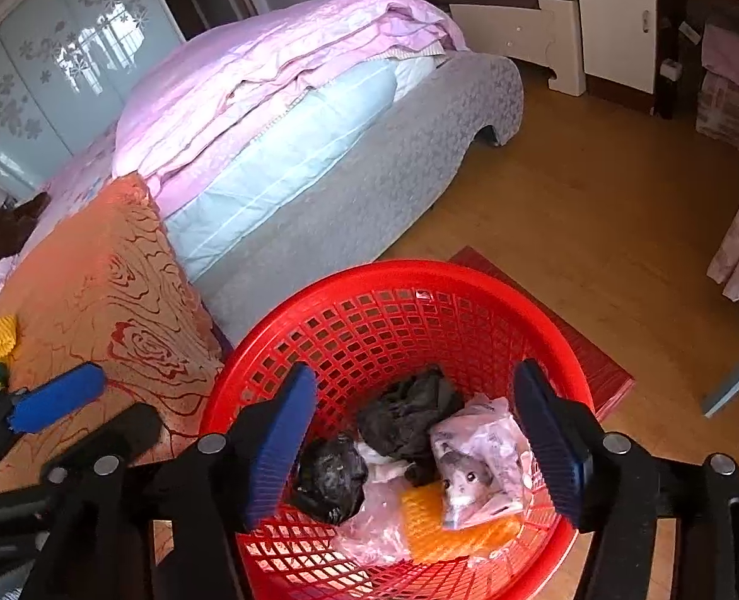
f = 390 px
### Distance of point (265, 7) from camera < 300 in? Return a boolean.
true

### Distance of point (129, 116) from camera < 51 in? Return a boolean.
true

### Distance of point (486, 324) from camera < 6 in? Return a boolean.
false

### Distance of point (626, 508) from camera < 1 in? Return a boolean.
false

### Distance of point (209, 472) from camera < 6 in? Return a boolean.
true

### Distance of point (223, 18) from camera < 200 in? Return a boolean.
true

